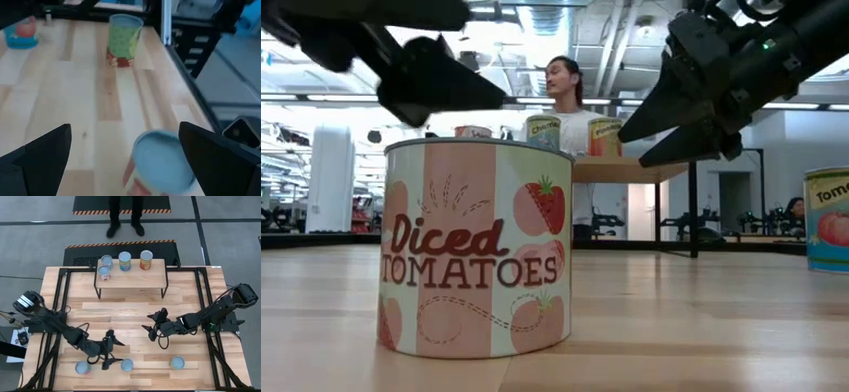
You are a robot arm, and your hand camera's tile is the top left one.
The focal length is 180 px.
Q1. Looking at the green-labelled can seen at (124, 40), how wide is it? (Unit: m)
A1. ~0.055 m

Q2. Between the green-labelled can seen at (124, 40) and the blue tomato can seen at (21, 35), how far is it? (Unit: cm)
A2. ~21.0 cm

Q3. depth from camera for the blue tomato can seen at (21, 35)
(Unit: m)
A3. ~0.353 m

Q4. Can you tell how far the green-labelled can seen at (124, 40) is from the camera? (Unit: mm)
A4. ~328 mm

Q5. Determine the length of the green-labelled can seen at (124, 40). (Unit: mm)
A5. ~105 mm

